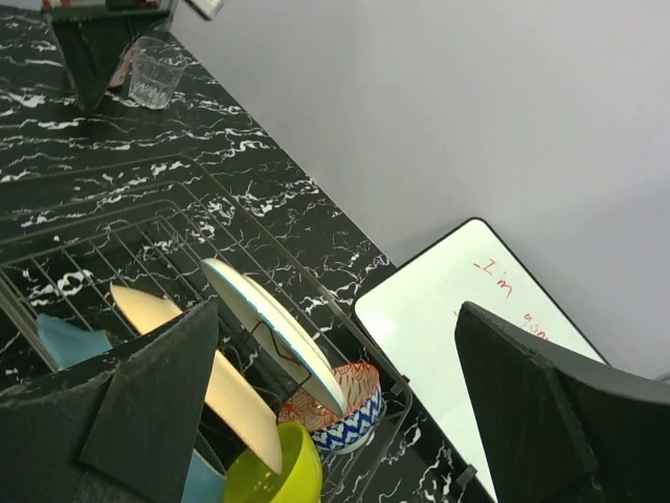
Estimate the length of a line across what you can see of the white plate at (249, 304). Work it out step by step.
Physical span ≈ 17.5 cm
Opposite edges: (210, 259), (346, 407)
Span in the image = √((346 − 210)² + (407 − 259)²) = 201 px
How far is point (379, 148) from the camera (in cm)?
77.5
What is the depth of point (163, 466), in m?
0.10
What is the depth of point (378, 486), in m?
0.49
